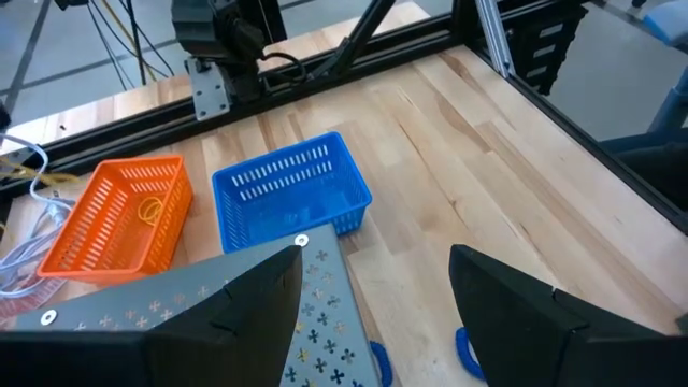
The blue basket seen at [290, 194] is on the left or the right of the end effector?
Left
In the left-right direction, how far is the orange-red basket seen at [113, 219] from the fingers?
30.2 centimeters to the left
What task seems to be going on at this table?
Possibly sorting items into baskets
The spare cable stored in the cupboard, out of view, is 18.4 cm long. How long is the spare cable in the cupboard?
18.4 cm
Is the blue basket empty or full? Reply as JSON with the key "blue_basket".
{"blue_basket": "empty"}
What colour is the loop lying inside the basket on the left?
Yellow
Along the approach direction, how far is the orange-red basket seen at [113, 219] past the fingertips?
29.6 centimeters
